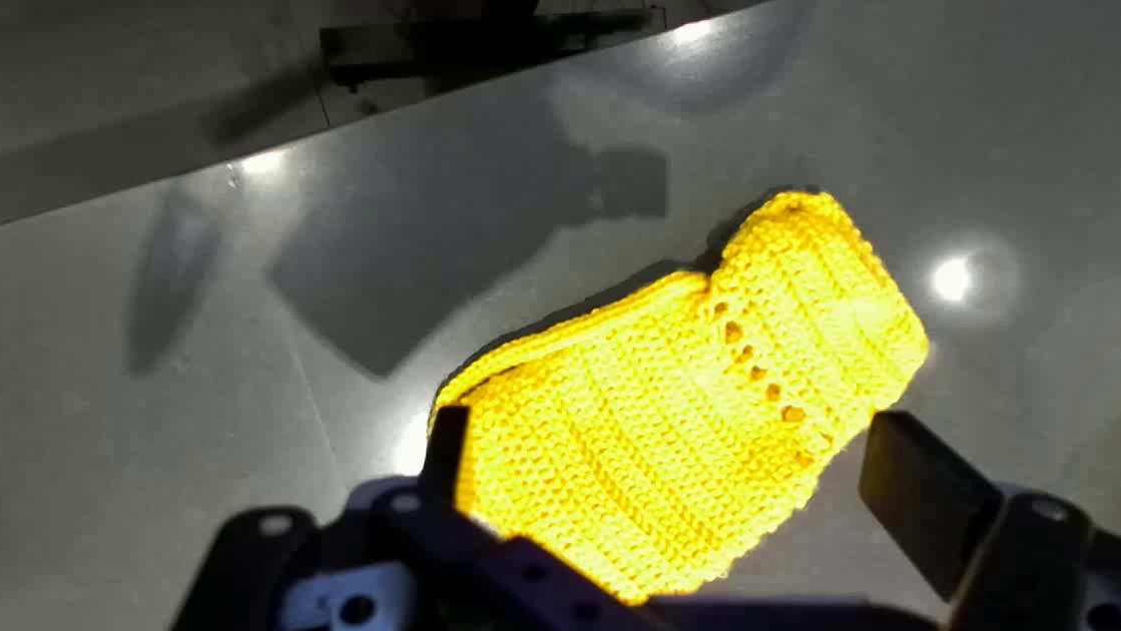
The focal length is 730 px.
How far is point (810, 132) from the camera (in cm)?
43.8
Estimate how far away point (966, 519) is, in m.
0.127
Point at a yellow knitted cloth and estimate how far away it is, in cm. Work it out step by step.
Pixel: (668, 412)
Opposite edges: (626, 299), (758, 541)
Apparent span = sqrt((758 - 626)^2 + (541 - 299)^2) = 276 px
Actual span: about 16.2 cm
Depth = focal length * actual span / apparent span = 730 * 16.2 / 276 = 42.8 cm
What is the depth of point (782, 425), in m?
0.429
